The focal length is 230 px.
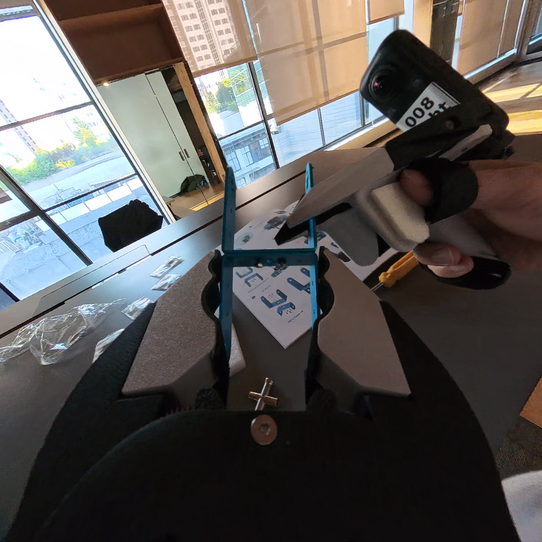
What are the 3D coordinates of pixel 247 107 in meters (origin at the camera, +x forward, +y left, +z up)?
(3.534, 0.366, 2.543)

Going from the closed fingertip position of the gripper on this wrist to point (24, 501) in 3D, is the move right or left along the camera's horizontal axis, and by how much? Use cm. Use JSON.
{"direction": "left", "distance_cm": 4.7}

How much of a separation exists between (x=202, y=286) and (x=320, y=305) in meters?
0.06

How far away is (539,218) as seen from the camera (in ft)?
0.41

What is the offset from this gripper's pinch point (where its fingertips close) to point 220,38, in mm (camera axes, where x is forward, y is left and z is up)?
(2725, 637, 2931)

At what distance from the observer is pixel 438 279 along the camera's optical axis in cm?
17.6

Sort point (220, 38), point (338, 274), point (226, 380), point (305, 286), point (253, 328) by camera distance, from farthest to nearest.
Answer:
point (220, 38), point (305, 286), point (253, 328), point (226, 380), point (338, 274)

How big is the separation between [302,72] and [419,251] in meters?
4.70

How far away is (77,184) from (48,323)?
3300mm

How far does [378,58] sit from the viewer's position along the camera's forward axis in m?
0.17

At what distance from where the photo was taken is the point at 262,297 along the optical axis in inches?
11.74

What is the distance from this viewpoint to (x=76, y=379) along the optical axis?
0.28m

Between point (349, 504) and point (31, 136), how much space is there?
3798mm

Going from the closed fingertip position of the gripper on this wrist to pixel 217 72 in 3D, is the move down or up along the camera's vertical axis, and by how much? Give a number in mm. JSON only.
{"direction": "up", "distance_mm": 2714}

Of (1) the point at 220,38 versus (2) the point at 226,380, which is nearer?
(2) the point at 226,380

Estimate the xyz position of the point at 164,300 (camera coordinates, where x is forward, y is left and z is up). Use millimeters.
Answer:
(93, 44, -12)

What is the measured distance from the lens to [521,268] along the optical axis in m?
0.15

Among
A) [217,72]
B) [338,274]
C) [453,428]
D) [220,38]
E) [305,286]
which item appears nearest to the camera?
[453,428]

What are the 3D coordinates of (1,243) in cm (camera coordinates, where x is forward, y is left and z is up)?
(256.6, 303.7, 30.7)

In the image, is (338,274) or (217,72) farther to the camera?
(217,72)

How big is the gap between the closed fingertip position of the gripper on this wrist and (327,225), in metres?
0.04

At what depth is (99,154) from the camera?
2.77m

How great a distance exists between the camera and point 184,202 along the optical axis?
3.29m

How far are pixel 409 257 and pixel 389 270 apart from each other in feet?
0.10

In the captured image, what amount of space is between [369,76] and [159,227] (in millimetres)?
2842

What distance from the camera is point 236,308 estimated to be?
0.981 feet

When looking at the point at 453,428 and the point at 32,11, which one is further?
the point at 32,11
